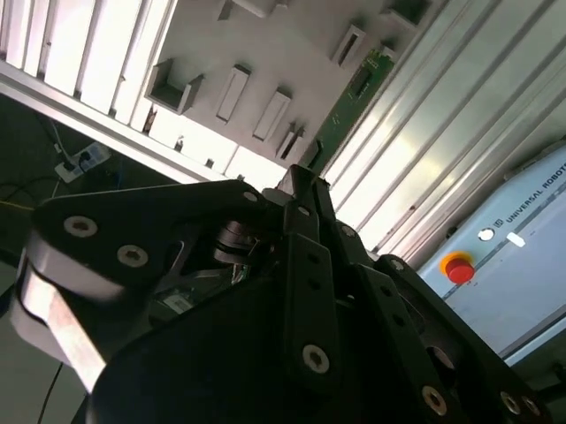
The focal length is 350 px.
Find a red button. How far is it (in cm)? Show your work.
Position in the image: (461, 271)
Edges: (449, 261), (468, 280)
Span in pixels = √((468 − 449)² + (280 − 261)²) = 27 px
True span ≈ 2.9 cm
Depth = focal length × true span / span in pixels = 350 × 2.9 / 27 = 37.6 cm
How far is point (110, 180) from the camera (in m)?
1.360
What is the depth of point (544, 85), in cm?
34.5
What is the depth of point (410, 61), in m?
0.341
